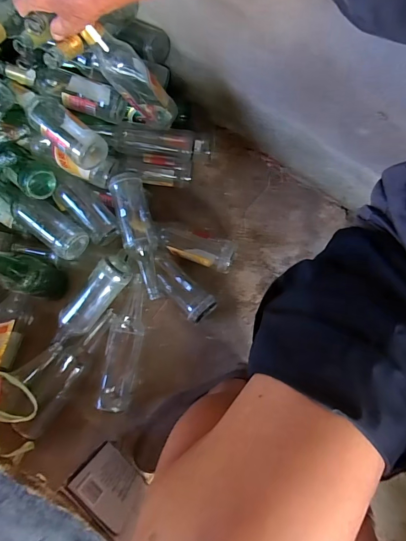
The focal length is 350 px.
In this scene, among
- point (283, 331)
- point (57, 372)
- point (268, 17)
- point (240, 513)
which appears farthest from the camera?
point (57, 372)

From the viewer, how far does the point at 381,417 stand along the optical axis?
277 mm

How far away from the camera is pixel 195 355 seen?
0.76m

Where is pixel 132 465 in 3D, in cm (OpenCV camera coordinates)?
(-13.3, 35.7, 71.7)

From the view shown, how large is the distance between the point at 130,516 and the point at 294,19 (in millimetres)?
778

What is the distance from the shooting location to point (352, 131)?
597 millimetres

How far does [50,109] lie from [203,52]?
0.33 meters

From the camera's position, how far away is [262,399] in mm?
284

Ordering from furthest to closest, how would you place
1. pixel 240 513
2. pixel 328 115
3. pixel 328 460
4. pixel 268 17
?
pixel 328 115
pixel 268 17
pixel 328 460
pixel 240 513

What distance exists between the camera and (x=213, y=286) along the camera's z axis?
2.550 feet

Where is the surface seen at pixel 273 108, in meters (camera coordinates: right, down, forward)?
(0.142, -0.336, 0.676)

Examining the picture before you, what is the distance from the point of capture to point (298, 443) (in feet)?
0.83

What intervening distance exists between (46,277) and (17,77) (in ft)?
1.36

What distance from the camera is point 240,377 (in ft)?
2.21

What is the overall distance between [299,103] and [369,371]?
52.0 centimetres

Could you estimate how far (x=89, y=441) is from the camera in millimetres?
801

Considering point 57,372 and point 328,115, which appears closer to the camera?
point 328,115

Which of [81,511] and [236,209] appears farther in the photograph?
[236,209]

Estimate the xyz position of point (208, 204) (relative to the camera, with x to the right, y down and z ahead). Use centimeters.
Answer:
(1.2, -16.7, 82.1)

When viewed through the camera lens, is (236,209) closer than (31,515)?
No

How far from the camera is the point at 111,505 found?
1.857 ft

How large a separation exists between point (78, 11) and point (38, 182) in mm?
338

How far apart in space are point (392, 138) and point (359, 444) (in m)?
0.49
